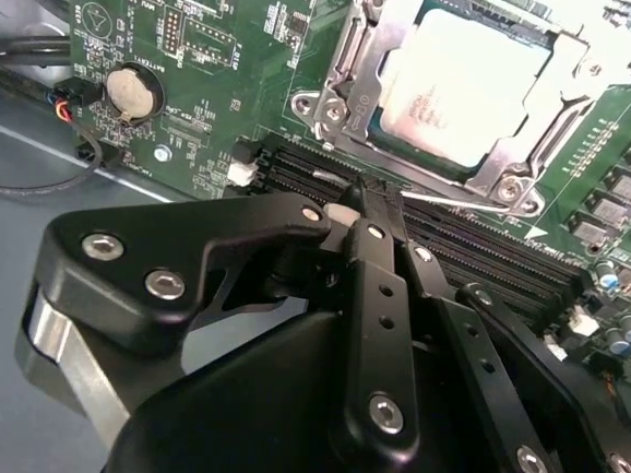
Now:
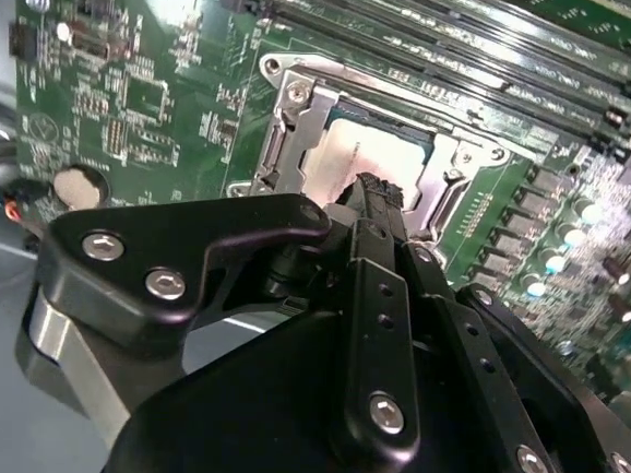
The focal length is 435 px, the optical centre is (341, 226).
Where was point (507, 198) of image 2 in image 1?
out of view
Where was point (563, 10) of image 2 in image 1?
out of view
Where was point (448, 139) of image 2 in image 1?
[573, 43]
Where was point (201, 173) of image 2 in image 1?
[264, 78]
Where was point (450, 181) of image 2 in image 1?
[566, 103]
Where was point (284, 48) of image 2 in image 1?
out of view
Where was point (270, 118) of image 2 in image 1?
[348, 10]
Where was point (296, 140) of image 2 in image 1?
[378, 38]
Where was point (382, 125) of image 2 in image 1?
[488, 21]
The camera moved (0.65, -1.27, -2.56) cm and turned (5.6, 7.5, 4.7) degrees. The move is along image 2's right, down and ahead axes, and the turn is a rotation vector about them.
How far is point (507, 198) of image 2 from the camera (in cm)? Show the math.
In image 1: out of view, so can't triangulate
Depth ≈ 18.1 cm
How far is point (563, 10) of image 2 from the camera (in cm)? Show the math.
In image 1: out of view, so can't triangulate
Depth ≈ 13.1 cm
